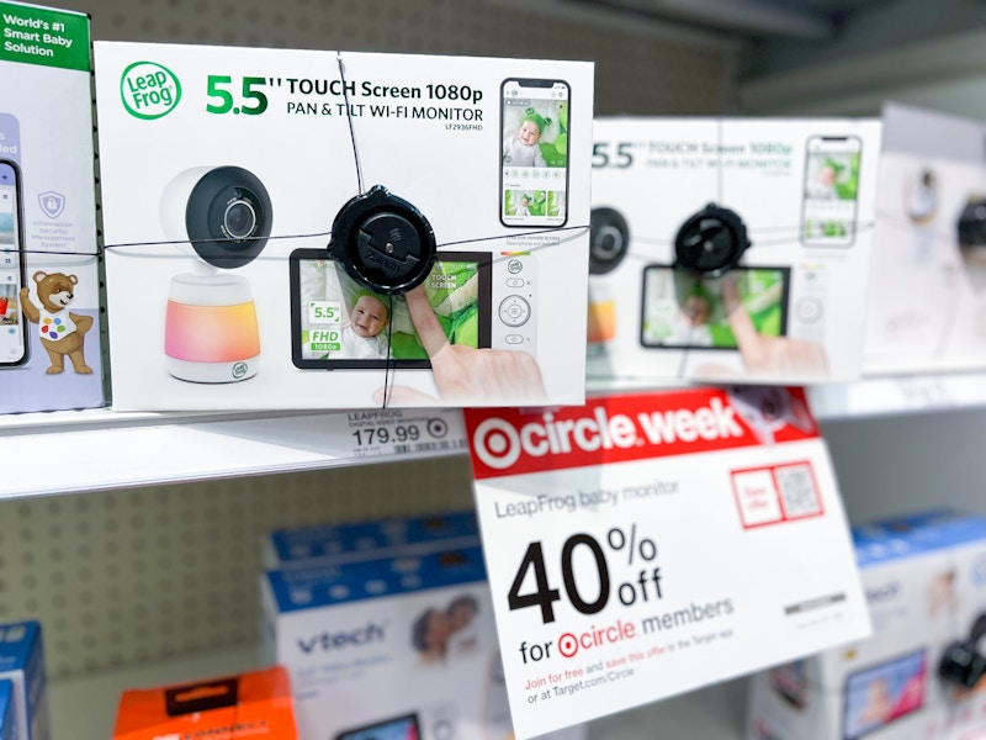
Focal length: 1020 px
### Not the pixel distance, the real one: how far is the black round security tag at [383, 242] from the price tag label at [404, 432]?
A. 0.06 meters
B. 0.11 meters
B.

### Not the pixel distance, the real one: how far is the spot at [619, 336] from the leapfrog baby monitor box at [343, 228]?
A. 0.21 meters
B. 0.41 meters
A.

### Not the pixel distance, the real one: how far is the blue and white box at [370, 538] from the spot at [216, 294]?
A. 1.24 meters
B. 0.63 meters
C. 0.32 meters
C.

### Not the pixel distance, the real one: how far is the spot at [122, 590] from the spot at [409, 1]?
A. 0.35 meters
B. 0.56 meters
B.

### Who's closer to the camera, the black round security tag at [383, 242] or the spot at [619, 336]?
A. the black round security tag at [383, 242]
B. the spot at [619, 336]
A.

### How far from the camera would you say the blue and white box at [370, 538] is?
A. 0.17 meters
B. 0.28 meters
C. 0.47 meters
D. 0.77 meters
D.

